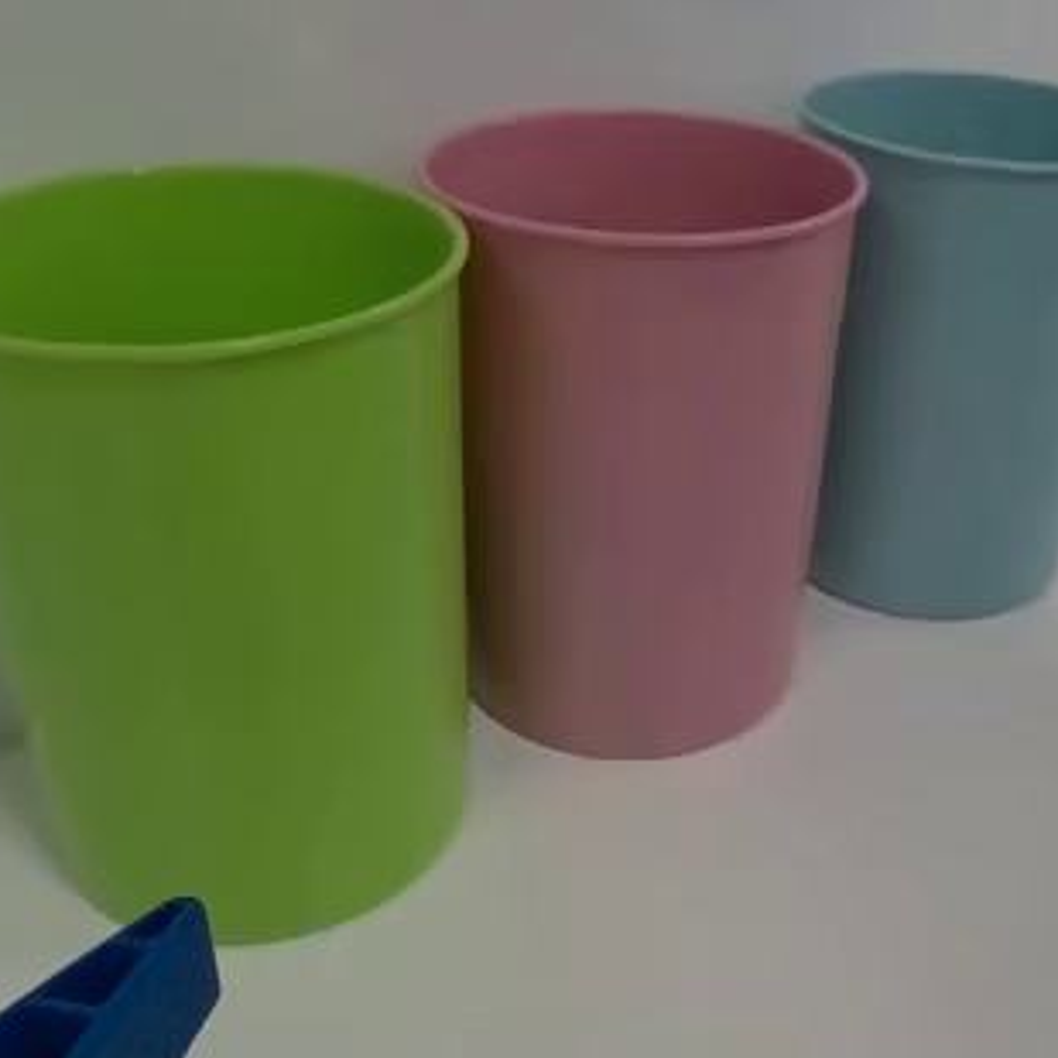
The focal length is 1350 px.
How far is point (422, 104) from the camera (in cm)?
53.1
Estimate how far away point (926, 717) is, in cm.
59.1
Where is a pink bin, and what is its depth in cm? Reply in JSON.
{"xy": [641, 443], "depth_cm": 47.3}
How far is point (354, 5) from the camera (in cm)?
49.5
